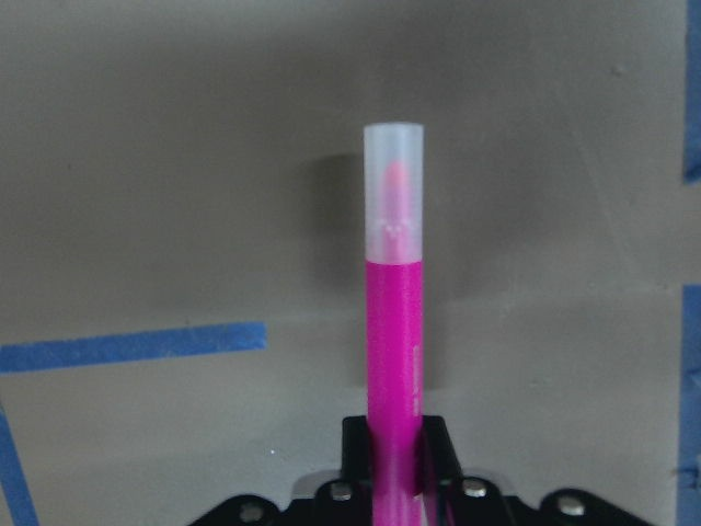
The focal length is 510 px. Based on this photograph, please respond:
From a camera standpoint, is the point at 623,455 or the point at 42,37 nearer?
the point at 42,37

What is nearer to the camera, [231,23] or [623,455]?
[231,23]

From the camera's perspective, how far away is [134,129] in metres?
0.155

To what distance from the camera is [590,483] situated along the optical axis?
0.175m

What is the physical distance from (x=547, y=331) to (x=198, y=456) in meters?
0.127

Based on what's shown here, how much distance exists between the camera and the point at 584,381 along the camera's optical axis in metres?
0.167

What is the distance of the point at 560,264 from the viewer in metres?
0.158

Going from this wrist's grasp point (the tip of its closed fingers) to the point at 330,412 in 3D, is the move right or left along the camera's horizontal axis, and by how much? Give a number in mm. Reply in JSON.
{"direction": "left", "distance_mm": 20}

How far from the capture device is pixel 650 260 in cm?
15.7

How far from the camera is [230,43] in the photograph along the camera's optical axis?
148mm

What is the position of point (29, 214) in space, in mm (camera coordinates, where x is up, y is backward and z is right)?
(16, -163, -104)

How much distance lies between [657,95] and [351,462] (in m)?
0.133

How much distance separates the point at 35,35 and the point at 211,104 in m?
0.056

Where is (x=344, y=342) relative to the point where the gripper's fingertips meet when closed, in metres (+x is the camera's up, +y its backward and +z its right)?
(0.032, -0.007, -0.015)

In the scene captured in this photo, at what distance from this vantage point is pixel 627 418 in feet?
0.554

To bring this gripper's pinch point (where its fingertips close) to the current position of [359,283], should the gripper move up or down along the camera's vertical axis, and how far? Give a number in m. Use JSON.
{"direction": "up", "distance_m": 0.052}

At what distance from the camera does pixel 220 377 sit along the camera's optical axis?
172mm

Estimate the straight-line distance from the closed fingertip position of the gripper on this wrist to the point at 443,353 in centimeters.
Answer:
3.4

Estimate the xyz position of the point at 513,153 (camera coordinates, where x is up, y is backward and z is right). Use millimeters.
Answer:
(33, -152, 48)

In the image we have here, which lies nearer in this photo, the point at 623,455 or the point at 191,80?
the point at 191,80

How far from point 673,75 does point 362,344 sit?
12.2cm

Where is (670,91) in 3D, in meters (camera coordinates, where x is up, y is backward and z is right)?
(0.050, -0.146, 0.091)

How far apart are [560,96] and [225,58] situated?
0.323 ft

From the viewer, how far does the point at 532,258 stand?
158mm

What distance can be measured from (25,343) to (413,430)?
134mm
